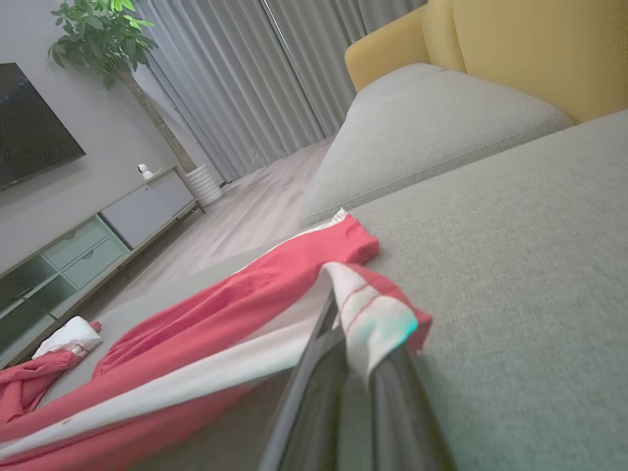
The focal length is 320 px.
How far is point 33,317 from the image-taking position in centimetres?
183.5

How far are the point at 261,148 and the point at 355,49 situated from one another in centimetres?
174.5

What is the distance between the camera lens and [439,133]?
622 millimetres

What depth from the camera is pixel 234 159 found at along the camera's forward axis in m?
4.162

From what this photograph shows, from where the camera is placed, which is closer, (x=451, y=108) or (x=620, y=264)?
(x=620, y=264)

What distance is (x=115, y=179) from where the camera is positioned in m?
2.924

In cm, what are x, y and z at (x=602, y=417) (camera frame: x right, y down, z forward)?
(12.4, 7.8, 11.6)

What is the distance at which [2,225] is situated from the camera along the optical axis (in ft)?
6.944

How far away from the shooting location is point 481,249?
9.23 inches

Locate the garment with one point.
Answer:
(210, 326)

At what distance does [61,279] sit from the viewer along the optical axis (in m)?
2.005

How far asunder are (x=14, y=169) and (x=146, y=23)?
1787 mm

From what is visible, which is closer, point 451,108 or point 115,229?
point 451,108

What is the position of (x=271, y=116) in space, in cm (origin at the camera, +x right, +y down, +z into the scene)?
(-46.2, -133.7, 383.2)

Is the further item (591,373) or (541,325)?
(541,325)

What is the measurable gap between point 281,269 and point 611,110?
55.4 cm

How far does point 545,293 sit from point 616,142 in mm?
216

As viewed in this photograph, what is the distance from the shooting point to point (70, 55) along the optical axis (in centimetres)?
292.7
